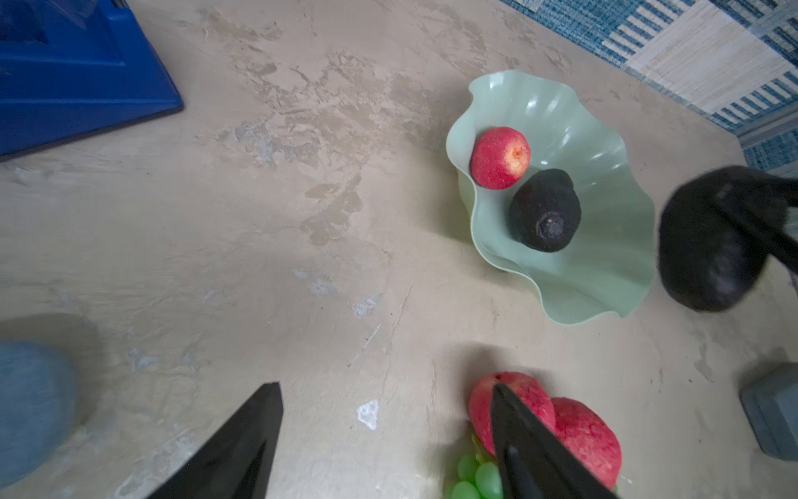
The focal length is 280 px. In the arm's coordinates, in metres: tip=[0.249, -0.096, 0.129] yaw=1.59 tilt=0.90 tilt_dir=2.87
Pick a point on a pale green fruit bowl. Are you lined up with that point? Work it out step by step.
Pale green fruit bowl: pixel (591, 279)
Where the gripper would land, going straight down: (324, 381)
Error right in the image ≈ 0.236 m
Error up in the image ≈ 0.076 m
Image right, in the arm's axes = (cos(yaw), sin(yaw)) = (cos(1.59), sin(1.59)) = (-0.019, 1.000)
Image up, in the arm's axes = (-sin(yaw), cos(yaw)) = (-1.000, -0.019)
Move = error right × image right + error up × image up = 0.236 × (-0.019, 1.000) + 0.076 × (-1.000, -0.019) = (-0.080, 0.235) m
Goal = tip + move = (0.249, -0.096) + (-0.080, 0.235) = (0.169, 0.139) m
Length of the move = √((-0.080)² + 0.235²) = 0.248 m
Lined up (within 0.02 m)? 0.248 ≥ 0.02, so no
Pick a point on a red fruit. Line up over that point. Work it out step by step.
Red fruit: pixel (503, 154)
Where the gripper would land, going straight down: (324, 381)
Error right in the image ≈ 0.137 m
Error up in the image ≈ 0.171 m
Image right, in the arm's axes = (cos(yaw), sin(yaw)) = (cos(1.59), sin(1.59)) = (-0.019, 1.000)
Image up, in the arm's axes = (-sin(yaw), cos(yaw)) = (-1.000, -0.019)
Move = error right × image right + error up × image up = 0.137 × (-0.019, 1.000) + 0.171 × (-1.000, -0.019) = (-0.174, 0.134) m
Goal = tip + move = (0.249, -0.096) + (-0.174, 0.134) = (0.075, 0.038) m
Length of the move = √((-0.174)² + 0.134²) = 0.220 m
Lined up before the move (within 0.02 m)? 0.220 ≥ 0.02, so no
